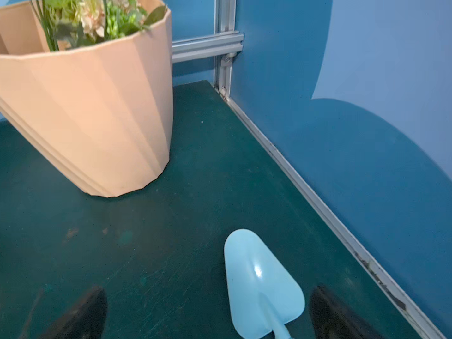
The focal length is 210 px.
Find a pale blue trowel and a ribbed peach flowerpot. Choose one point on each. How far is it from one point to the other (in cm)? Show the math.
Pale blue trowel: at (265, 293), depth: about 21.2 cm
Ribbed peach flowerpot: at (86, 101), depth: about 18.4 cm
Gap in the image plane: about 23.5 cm
Depth gap = 21.2 - 18.4 = 2.8 cm
Distance = sqrt(gap in the image plane^2 + depth gap^2) = sqrt(23.5^2 + 2.8^2) = 23.7 cm
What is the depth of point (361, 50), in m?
0.232
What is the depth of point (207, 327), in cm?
20.2
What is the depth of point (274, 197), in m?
0.301
